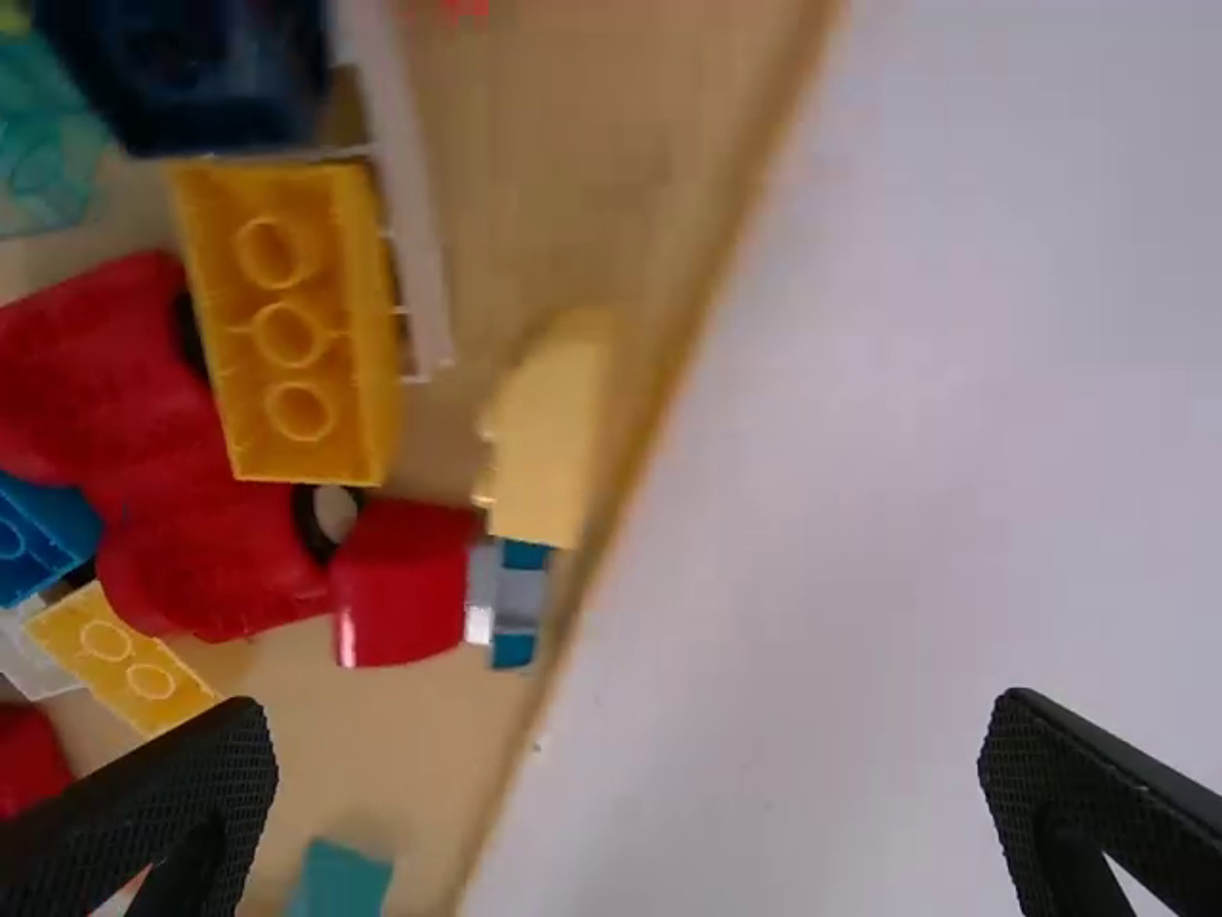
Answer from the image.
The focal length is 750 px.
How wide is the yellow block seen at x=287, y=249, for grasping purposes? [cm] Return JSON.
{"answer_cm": 3.9}

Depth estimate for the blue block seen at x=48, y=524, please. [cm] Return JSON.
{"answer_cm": 18.5}

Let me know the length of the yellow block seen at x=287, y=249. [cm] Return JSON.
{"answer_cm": 6.6}

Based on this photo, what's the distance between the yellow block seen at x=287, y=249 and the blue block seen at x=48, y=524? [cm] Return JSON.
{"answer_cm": 10.4}

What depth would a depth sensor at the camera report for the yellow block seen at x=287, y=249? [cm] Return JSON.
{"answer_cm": 14.8}

